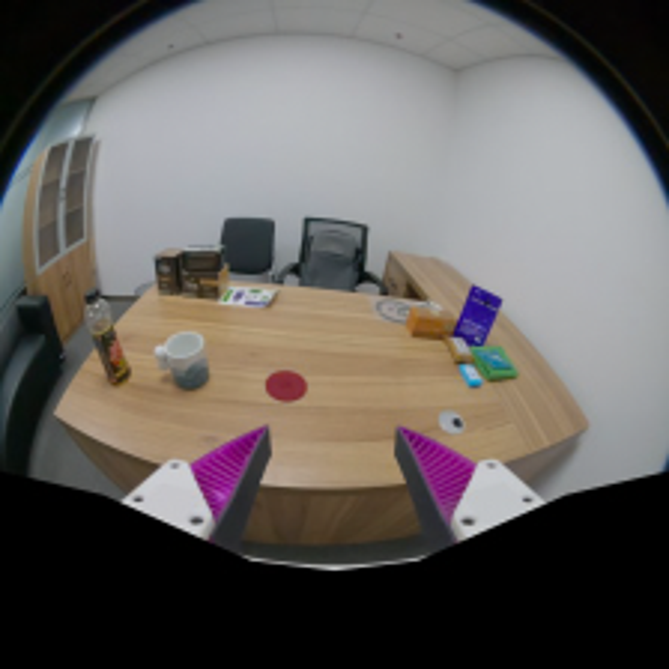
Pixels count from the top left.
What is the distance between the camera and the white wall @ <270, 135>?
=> Approx. 141.0 centimeters.
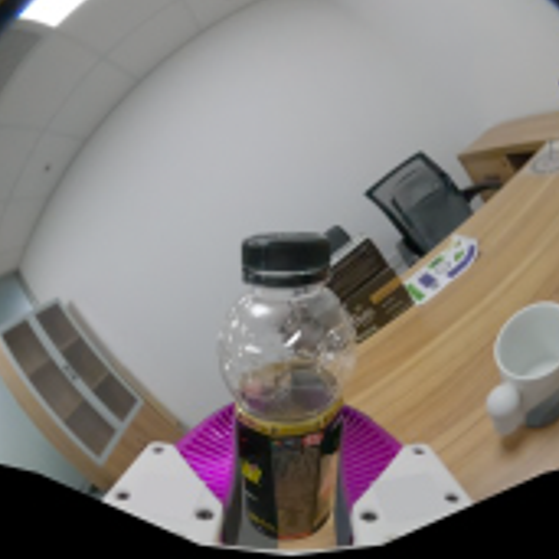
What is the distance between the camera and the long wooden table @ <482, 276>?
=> Approx. 42.4 centimeters.
